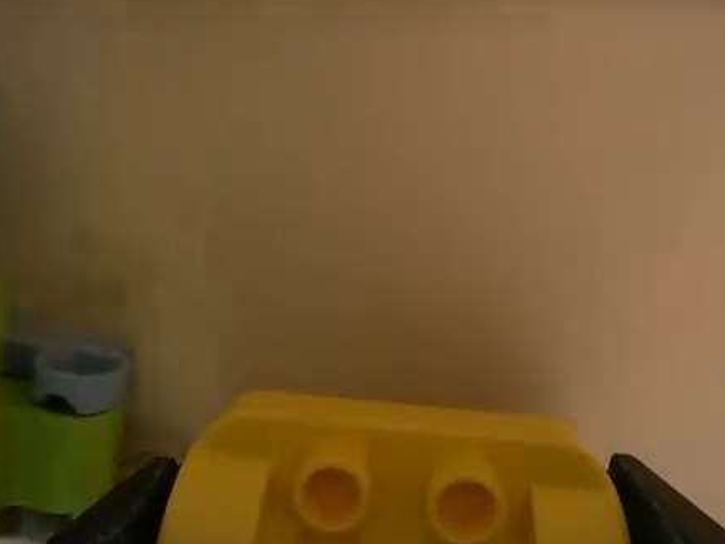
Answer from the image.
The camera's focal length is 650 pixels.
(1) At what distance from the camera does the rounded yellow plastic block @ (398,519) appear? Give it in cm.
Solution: around 7.6 cm
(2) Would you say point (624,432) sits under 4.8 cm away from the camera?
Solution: no
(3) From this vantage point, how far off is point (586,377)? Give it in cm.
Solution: around 11.3 cm
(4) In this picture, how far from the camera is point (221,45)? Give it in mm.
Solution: around 109 mm
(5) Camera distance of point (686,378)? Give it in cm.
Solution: around 11.2 cm
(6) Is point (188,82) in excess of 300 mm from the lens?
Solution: no
